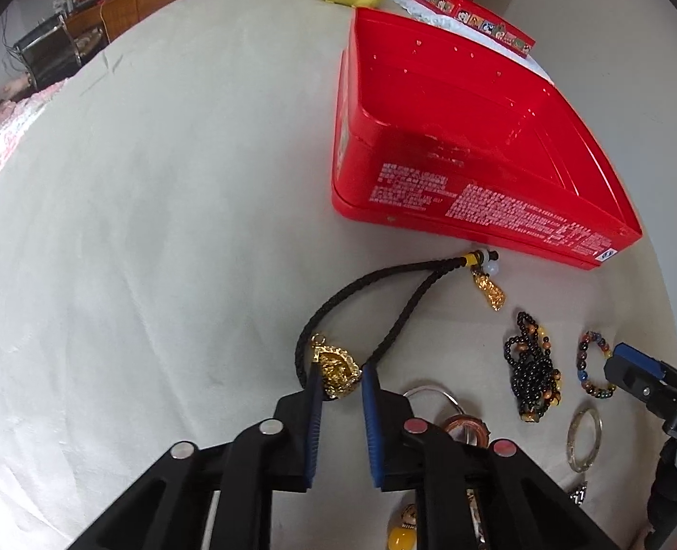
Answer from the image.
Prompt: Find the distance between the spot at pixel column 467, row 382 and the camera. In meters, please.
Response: 0.137 meters.

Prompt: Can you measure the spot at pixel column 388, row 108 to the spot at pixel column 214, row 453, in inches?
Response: 10.2 inches.

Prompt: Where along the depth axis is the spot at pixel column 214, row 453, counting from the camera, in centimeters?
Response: 6.5 centimeters.

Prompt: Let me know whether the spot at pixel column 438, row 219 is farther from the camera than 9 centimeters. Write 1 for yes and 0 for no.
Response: 1

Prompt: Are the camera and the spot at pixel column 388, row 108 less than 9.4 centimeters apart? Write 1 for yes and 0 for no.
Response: 0

